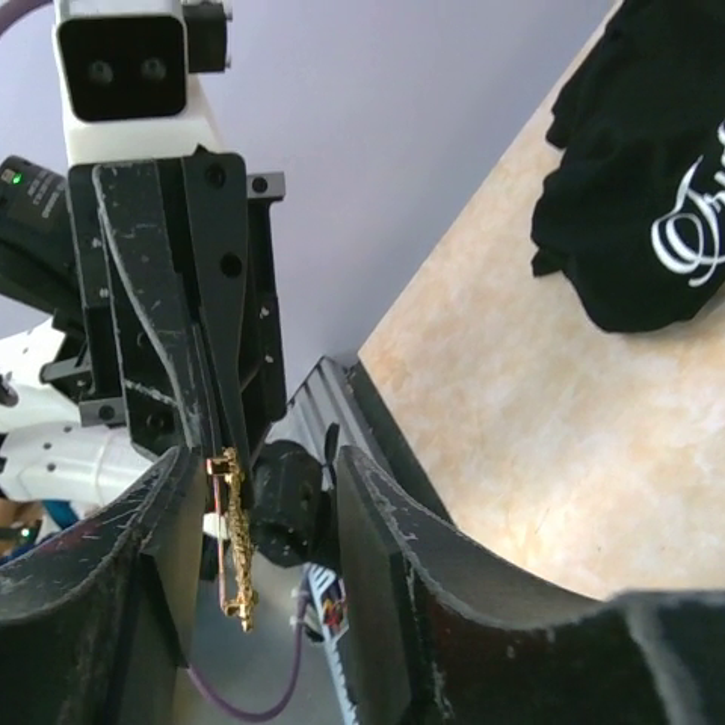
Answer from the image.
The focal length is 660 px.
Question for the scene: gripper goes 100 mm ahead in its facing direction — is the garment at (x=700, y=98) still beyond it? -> yes
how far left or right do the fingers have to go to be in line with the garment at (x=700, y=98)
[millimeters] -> right 271
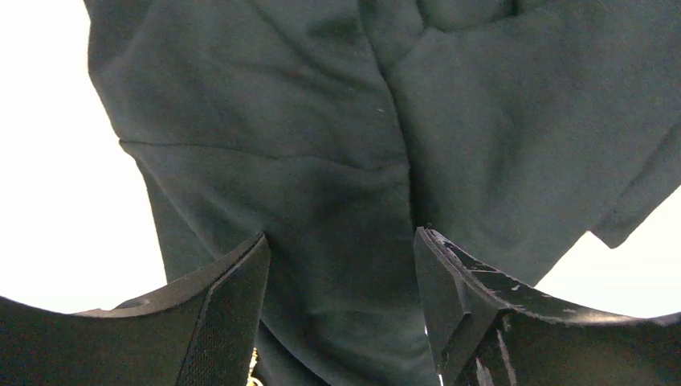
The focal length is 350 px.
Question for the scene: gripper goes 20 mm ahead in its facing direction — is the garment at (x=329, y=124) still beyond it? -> yes
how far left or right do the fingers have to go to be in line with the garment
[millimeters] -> left 8
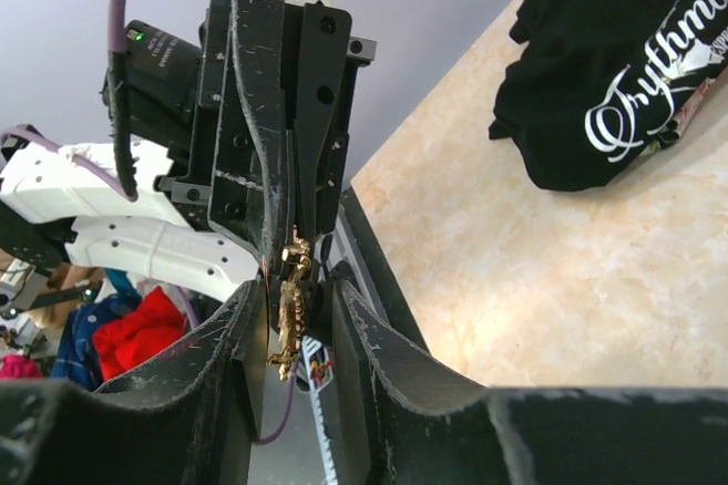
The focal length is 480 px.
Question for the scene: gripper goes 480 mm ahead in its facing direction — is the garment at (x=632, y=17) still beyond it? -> no
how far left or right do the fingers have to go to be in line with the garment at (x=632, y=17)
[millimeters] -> right 277
